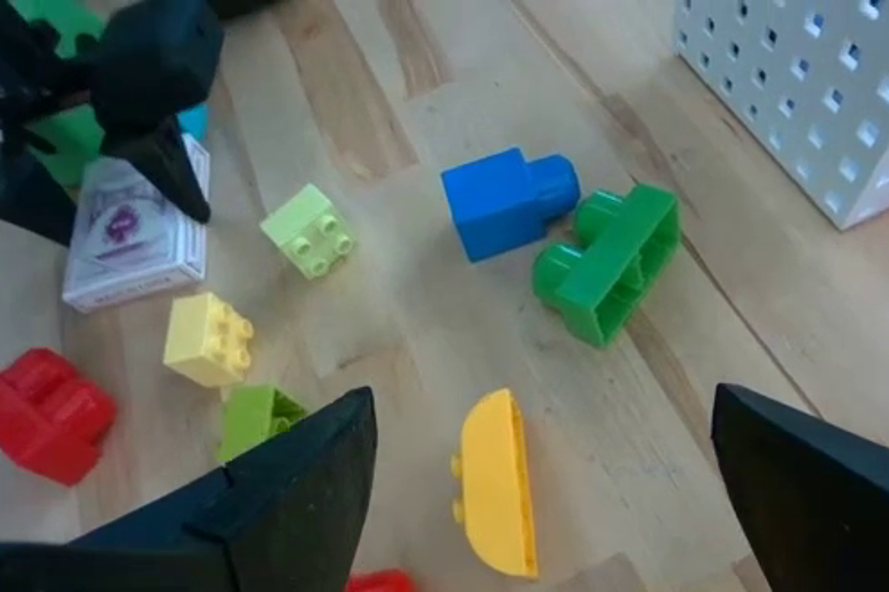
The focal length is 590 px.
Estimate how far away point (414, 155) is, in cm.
31.8
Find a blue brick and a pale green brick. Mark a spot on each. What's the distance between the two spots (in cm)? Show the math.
Blue brick: pixel (502, 198), depth ≈ 25.5 cm
Pale green brick: pixel (310, 231), depth ≈ 27.1 cm
Offset in the image plane ≈ 9.0 cm
Depth offset = 27.1 − 25.5 = 1.6 cm
Distance = √(offset in the image plane² + depth offset²) = √(9.0² + 1.6²) = 9.1 cm
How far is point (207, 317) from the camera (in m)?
0.256
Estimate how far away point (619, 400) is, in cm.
23.8
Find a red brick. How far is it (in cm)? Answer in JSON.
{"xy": [31, 416], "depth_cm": 24.8}
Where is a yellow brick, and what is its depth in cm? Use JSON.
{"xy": [211, 339], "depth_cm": 25.3}
